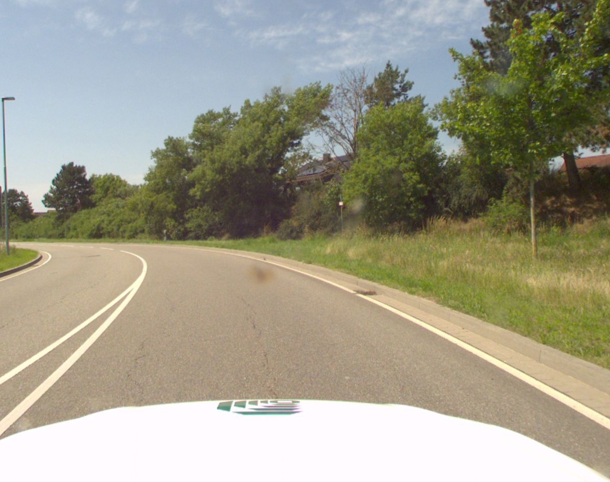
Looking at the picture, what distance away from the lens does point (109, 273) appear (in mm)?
14791

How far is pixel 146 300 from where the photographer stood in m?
9.24

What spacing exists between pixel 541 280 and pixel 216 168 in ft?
96.5

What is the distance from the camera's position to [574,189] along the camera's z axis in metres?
22.8

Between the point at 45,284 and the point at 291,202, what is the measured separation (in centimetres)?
2699

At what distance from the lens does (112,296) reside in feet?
32.4

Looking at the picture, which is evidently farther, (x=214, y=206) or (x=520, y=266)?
(x=214, y=206)

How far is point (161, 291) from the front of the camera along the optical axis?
1040 centimetres

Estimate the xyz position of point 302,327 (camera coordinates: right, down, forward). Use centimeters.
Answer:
(-8, 112, 686)

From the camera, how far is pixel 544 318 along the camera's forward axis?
21.5 ft

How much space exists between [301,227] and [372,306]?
24282 millimetres

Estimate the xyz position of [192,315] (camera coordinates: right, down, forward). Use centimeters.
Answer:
(-179, 113, 782)

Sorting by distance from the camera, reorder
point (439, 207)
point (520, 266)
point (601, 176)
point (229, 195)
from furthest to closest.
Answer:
point (229, 195) > point (439, 207) > point (601, 176) > point (520, 266)

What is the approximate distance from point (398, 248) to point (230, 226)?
1024 inches

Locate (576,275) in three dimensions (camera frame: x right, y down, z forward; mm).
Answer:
(4227, 503, 8613)

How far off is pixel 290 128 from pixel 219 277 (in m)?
26.3

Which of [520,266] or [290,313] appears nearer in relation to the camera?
[290,313]

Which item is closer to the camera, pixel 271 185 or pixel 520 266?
pixel 520 266

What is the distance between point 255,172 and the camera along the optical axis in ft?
119

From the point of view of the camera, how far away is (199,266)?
16.4 m

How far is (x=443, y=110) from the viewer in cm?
2400

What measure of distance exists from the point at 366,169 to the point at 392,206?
225 centimetres

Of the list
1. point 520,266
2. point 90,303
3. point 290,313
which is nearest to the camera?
point 290,313
